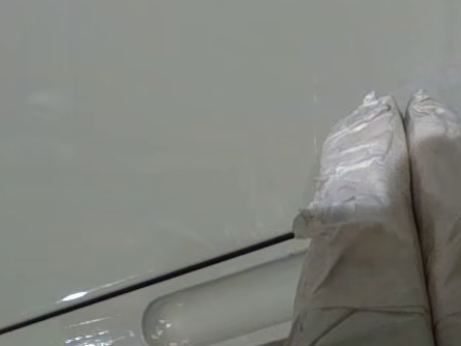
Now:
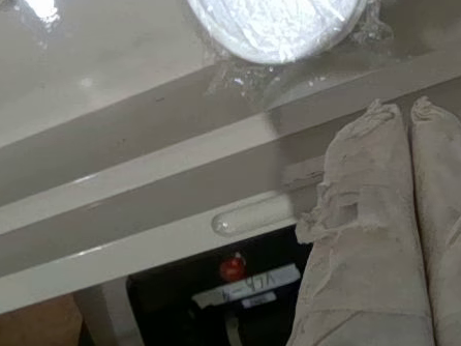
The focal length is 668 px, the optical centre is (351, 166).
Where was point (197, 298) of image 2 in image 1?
out of view
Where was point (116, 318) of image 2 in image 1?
out of view
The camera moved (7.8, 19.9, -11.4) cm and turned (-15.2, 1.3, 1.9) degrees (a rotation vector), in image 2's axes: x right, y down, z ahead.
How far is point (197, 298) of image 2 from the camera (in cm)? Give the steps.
Match in image 1: out of view, so can't triangulate
Depth by eye ≈ 75.0 cm
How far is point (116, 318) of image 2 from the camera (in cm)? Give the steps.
Match in image 1: out of view, so can't triangulate
Depth by eye ≈ 76.9 cm
